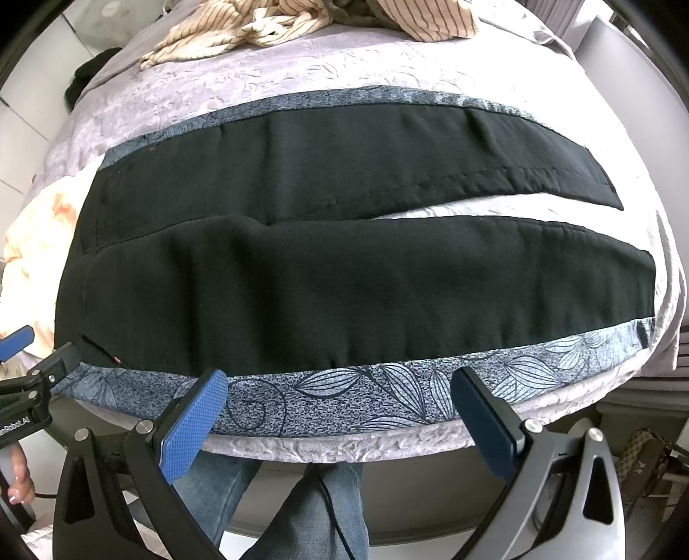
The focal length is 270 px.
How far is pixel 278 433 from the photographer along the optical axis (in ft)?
0.65

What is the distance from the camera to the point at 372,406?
0.20 meters

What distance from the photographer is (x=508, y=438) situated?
5.9 centimetres

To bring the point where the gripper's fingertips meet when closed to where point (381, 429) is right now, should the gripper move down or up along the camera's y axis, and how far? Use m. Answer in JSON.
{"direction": "down", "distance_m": 0.072}

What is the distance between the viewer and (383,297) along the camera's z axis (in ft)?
0.67

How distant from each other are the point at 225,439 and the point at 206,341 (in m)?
0.11

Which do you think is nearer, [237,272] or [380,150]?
[237,272]

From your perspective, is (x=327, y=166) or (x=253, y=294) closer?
(x=253, y=294)

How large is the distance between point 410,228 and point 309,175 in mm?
119

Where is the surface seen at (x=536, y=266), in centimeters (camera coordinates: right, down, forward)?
(19.1, -2.7, 20.6)

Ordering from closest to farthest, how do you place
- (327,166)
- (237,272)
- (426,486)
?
(237,272) → (327,166) → (426,486)

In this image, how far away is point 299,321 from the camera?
202 mm

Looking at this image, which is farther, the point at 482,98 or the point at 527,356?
the point at 482,98

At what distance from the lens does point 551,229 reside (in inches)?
8.00

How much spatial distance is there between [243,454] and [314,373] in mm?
133

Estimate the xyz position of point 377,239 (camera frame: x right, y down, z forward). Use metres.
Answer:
(0.028, -0.041, 0.196)

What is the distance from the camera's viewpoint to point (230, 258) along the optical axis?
0.20m

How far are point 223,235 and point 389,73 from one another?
1.050 feet

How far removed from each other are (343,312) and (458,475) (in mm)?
949

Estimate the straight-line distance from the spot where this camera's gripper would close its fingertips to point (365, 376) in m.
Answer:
0.09

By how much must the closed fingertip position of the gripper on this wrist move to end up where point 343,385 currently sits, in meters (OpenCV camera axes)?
(0.002, 0.037, 0.077)

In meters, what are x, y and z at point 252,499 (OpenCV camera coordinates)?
(-0.333, 0.779, 0.747)

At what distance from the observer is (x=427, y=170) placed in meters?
0.24

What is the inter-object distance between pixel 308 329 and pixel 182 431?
13.9 centimetres

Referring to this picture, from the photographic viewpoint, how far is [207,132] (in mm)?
261

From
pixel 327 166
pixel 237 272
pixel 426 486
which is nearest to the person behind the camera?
pixel 237 272

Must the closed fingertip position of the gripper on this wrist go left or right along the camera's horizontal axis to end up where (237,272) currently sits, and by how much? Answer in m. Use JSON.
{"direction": "left", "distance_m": 0.081}
